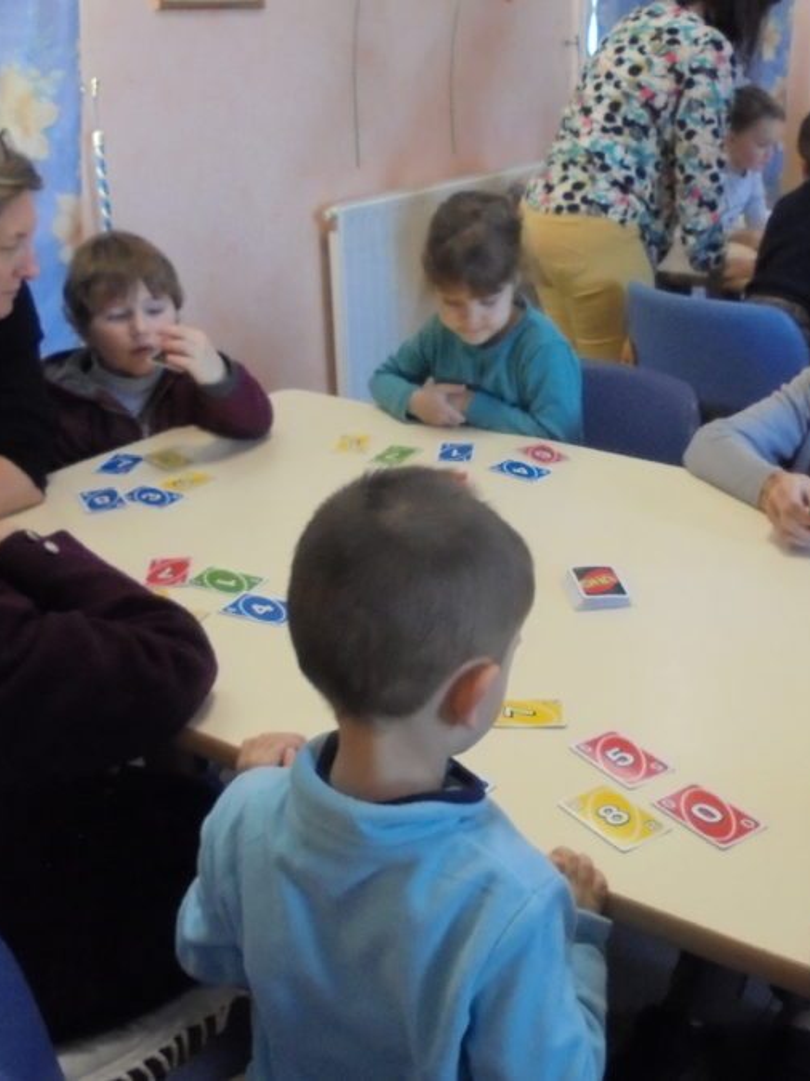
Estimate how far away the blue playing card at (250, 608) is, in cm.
167.0
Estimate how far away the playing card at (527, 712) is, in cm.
142.4
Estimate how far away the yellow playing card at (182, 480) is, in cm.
210.4
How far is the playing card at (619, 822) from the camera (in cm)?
124.9
